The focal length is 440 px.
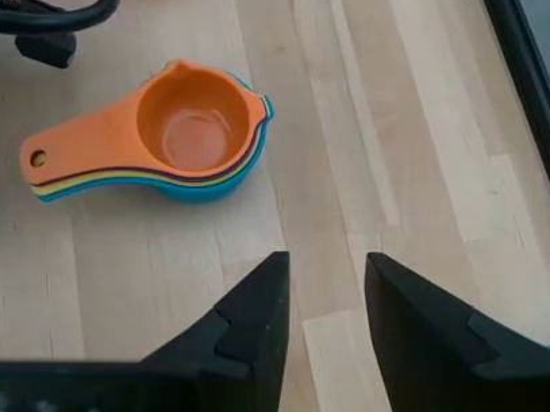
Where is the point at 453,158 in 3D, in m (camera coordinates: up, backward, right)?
(0.039, -0.359, 0.149)

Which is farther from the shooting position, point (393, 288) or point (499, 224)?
point (499, 224)

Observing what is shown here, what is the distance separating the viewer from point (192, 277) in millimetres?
301

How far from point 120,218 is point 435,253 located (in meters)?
0.23

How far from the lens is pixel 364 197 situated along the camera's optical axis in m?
0.34

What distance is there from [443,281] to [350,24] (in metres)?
0.23

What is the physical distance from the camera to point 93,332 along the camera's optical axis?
282 mm

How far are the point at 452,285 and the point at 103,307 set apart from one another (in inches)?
9.84

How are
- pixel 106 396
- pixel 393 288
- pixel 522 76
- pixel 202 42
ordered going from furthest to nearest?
pixel 522 76 → pixel 202 42 → pixel 393 288 → pixel 106 396

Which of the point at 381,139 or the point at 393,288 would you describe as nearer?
the point at 393,288

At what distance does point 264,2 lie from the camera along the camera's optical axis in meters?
0.36

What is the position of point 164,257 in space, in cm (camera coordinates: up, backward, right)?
(-3.5, -30.1, -7.5)

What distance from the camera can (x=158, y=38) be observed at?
33.6cm

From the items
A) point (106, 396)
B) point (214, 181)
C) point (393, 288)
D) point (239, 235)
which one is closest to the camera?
point (106, 396)

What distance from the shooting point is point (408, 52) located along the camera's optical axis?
0.37 metres

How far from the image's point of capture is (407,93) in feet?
1.20

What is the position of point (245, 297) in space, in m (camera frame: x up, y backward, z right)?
(-0.015, -0.075, -0.005)

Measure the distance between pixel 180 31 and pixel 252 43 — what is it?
0.186ft

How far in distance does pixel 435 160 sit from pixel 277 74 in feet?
0.48

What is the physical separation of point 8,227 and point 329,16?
11.50 inches

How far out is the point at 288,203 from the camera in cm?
32.5

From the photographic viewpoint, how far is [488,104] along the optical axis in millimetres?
379
